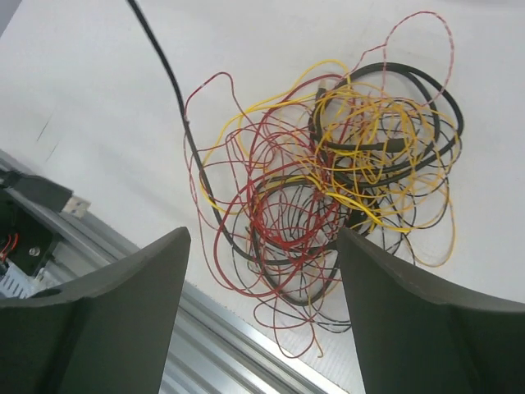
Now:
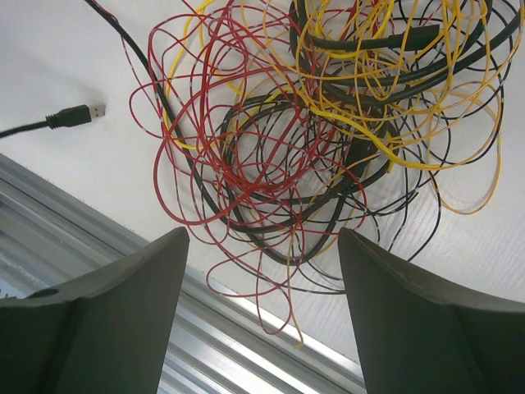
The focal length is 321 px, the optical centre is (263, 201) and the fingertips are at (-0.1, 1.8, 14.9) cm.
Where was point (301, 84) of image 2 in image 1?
[316, 172]
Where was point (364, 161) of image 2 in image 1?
[357, 225]
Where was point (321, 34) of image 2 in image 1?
[330, 139]
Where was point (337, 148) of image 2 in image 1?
[341, 217]
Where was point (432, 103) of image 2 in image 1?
[404, 186]
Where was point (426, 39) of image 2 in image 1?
[401, 146]
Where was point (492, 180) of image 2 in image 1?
[450, 243]
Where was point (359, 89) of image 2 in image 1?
[357, 176]
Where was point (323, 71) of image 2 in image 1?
[333, 164]
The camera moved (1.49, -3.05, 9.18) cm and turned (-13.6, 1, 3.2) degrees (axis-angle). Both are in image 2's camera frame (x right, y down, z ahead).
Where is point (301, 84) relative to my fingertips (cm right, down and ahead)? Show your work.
Same point in image 1: (316, 172)
Lens distortion: small
Without the rotation = (316, 172) rotated by (13.6, -1, -3.2) degrees = (309, 89)
Shift in x = 309 − 301 = 8 px, too small to triangulate
Depth by eye ≈ 24.0 cm
Right of the camera = (x − centre x) × depth / focal length = (301 − 263) × 24.0 / 321 = 2.8 cm
Down from the camera = (y − centre y) × depth / focal length = (84 − 201) × 24.0 / 321 = -8.7 cm
Offset = (right, down, depth) − fingertips = (2.8, -8.7, 24.0) − (-0.1, 1.8, 14.9) = (2.9, -10.5, 9.1) cm
If I closed now, would that point be between the fingertips? no
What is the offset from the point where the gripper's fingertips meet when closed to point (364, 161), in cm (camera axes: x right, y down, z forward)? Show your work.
Same point in image 1: (357, 225)
Lens distortion: small
Without the rotation = (357, 225) rotated by (13.6, -1, -3.2) degrees = (351, 143)
Shift in y = 143 − 161 = -18 px
Pixels from centre = 143 − 201 = -58 px
Depth = (focal length × move down − pixels from centre × move ahead) / shift = (321 × (-3.05) − (-58) × 9.18) / (-18) = (-979.05 − (-532.44)) / (-18) = -446.61 / (-18) = 24.8 cm
Right of the camera = (x − centre x) × depth / focal length = (364 − 263) × 24.8 / 321 = 7.8 cm
Down from the camera = (y − centre y) × depth / focal length = (161 − 201) × 24.8 / 321 = -3.1 cm
Offset = (right, down, depth) − fingertips = (7.8, -3.1, 24.8) − (-0.1, 1.8, 14.9) = (7.9, -4.9, 9.9) cm
If I closed now, would that point be between the fingertips? no
